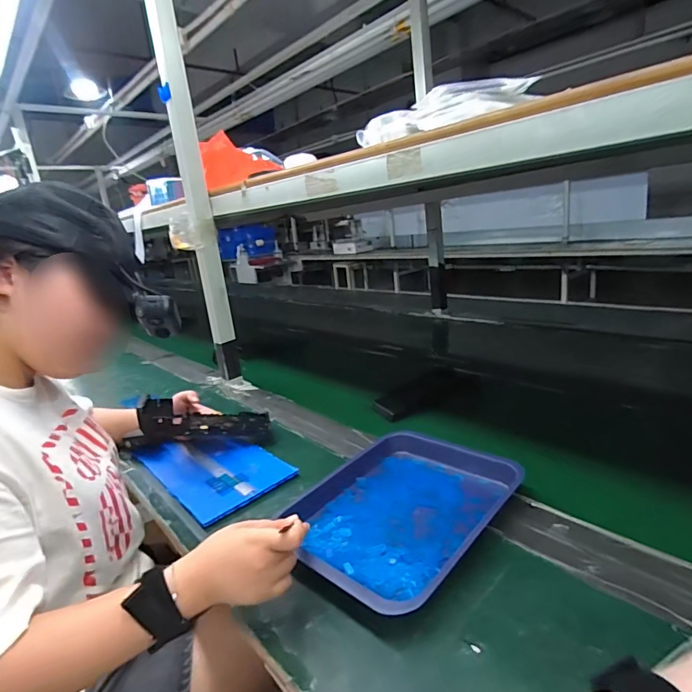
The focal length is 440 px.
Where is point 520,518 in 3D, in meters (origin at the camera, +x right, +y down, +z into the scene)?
(0.207, 0.205, 0.528)

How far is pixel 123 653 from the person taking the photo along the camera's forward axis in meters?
0.384

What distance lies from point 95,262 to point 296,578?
18.43 inches

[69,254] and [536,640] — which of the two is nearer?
[536,640]

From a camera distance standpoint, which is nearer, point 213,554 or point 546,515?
point 213,554

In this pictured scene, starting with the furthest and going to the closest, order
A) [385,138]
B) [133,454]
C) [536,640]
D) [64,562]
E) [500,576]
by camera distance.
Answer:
[133,454] > [385,138] > [64,562] > [500,576] > [536,640]

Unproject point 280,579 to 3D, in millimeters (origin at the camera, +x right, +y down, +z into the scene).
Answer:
(-64, 225, 429)

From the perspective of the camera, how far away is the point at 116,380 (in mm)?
1346

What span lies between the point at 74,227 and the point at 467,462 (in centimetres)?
61.5

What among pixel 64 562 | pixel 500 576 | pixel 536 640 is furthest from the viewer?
pixel 64 562

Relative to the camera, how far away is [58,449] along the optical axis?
1.772 feet

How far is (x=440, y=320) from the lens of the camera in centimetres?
177.7

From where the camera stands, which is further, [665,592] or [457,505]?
[457,505]

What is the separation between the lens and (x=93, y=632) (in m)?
0.374

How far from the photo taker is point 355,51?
2.200 meters

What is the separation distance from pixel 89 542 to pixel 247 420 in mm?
324

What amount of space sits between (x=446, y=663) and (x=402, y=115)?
24.73 inches

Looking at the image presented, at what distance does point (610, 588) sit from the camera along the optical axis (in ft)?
1.391

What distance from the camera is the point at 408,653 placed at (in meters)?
0.391

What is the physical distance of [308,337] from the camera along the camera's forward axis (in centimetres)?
182.1

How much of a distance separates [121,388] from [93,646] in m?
0.998

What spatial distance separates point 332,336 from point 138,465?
3.552ft

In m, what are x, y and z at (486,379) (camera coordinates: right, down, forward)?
(0.298, 0.071, 0.942)
